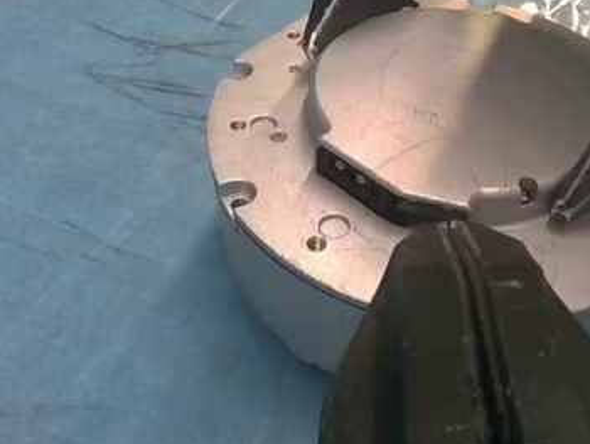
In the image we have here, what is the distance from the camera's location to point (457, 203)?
10.4 centimetres

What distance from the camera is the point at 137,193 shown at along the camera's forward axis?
0.162 metres

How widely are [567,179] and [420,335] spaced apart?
0.053 meters

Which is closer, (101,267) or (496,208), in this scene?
(496,208)

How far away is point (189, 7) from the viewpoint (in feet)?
0.712

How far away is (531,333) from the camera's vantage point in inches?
2.63

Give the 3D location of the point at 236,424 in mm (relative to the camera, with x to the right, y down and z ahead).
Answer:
(-10, 36, 123)

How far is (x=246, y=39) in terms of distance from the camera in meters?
0.204

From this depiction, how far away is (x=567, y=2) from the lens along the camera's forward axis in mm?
222

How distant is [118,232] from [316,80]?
59mm

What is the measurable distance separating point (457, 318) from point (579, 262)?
0.126 feet

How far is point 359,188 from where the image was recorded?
0.374ft

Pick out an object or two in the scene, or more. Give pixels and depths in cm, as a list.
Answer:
- motor housing (273, 282): 11.5 cm

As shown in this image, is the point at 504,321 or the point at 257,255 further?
the point at 257,255

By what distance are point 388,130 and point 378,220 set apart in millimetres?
16

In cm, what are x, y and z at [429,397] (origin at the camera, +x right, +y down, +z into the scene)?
(1.3, 1.6, 6.2)

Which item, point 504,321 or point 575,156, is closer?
point 504,321

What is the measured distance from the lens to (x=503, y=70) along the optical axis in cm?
12.3
